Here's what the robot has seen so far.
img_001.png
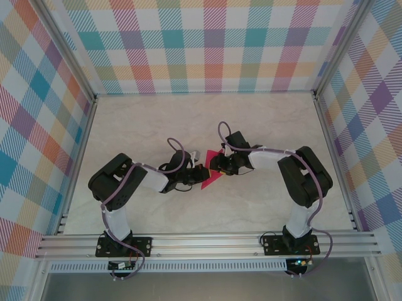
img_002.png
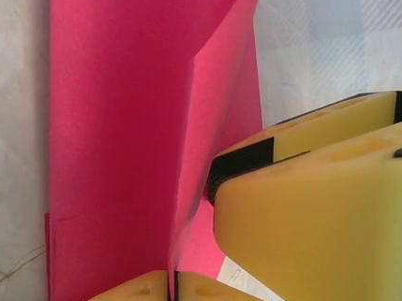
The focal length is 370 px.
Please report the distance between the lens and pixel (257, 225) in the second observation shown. approx. 7.3 cm
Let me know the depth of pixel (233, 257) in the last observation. approx. 7.8 cm
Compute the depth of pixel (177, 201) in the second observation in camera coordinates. approx. 9.5 cm
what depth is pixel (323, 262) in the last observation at approx. 6.4 cm
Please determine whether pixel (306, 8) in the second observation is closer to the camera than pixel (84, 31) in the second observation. no
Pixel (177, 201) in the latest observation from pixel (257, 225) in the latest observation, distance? approx. 2.8 cm
